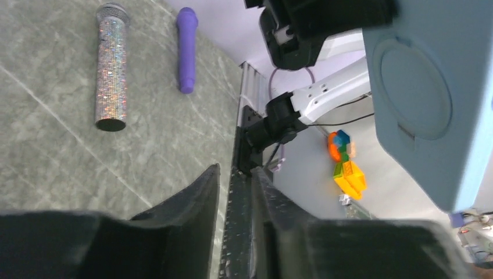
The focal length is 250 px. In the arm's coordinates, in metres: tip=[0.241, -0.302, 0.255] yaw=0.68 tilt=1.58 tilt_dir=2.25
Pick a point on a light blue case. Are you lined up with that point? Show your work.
Light blue case: at (430, 52)
Spot straight below the gripper: (235, 170)
Gap right in the image ≈ 0.006 m
Gap up in the image ≈ 0.006 m
Image right, in the arm's axes = (cos(yaw), sin(yaw)) = (cos(0.68), sin(0.68)) = (0.778, 0.629)
Image up, in the arm's axes = (-sin(yaw), cos(yaw)) = (-0.629, 0.778)
Move = gap right * image right + gap up * image up = 0.006 * (0.778, 0.629) + 0.006 * (-0.629, 0.778) = (0.001, 0.008) m
Goal = tip + move = (0.241, -0.302) + (0.001, 0.008) = (0.242, -0.294) m
Distance to move = sqrt(0.001^2 + 0.008^2) = 0.008 m
Lined up (within 0.02 m)? 0.008 < 0.02, so yes
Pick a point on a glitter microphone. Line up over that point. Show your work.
Glitter microphone: at (113, 20)
Spot straight below the gripper: (235, 170)
Gap right in the image ≈ -0.116 m
Gap up in the image ≈ 0.326 m
Image right, in the arm's axes = (cos(yaw), sin(yaw)) = (cos(0.68), sin(0.68)) = (0.778, 0.629)
Image up, in the arm's axes = (-sin(yaw), cos(yaw)) = (-0.629, 0.778)
Move = gap right * image right + gap up * image up = -0.116 * (0.778, 0.629) + 0.326 * (-0.629, 0.778) = (-0.295, 0.181) m
Goal = tip + move = (0.241, -0.302) + (-0.295, 0.181) = (-0.054, -0.121) m
Distance to move = sqrt((-0.295)^2 + 0.181^2) = 0.346 m
Already lined up (within 0.02 m)? 0.346 >= 0.02, so no
